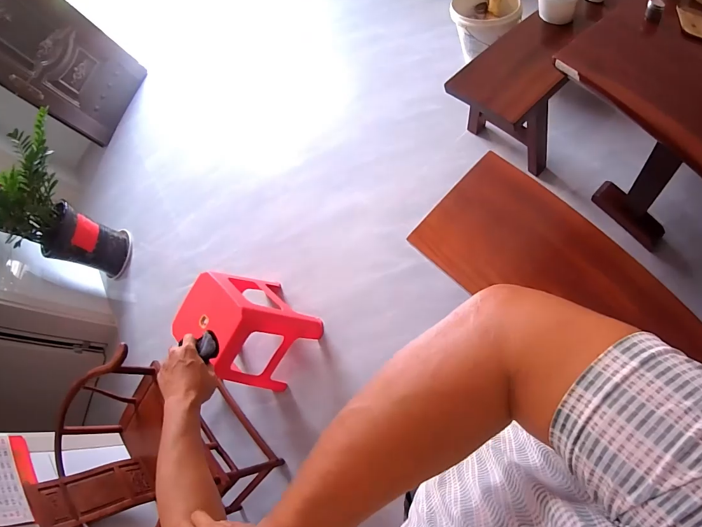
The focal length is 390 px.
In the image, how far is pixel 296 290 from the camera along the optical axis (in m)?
1.731

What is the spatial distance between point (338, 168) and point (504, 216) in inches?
39.91

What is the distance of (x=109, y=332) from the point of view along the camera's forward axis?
2366 mm

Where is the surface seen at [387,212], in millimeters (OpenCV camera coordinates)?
(150, -219, 1663)

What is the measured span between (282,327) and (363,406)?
1.183m

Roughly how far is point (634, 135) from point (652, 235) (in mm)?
622

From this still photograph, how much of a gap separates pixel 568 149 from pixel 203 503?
1.860m

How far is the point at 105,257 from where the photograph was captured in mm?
2145

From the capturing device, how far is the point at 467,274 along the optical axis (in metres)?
0.967

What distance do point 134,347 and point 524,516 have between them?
101.69 inches

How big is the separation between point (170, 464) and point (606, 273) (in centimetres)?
101.5

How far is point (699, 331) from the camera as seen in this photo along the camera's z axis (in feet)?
2.450

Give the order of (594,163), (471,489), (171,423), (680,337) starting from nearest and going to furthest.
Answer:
(471,489)
(171,423)
(680,337)
(594,163)

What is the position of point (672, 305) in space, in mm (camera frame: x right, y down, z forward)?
(840, 90, 772)

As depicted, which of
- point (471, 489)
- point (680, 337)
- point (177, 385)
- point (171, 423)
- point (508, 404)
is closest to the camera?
point (508, 404)

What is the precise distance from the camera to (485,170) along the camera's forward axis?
104.8 cm

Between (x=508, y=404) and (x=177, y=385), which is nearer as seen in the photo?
(x=508, y=404)

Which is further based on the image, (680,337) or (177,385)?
(680,337)

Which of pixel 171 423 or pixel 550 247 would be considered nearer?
pixel 171 423

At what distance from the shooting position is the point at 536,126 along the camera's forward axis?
1.223 metres

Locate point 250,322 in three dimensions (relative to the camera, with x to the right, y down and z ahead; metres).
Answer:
(-0.344, 0.190, 1.281)

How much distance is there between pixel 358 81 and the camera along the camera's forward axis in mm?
1869

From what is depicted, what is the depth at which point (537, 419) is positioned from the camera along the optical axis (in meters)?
0.190
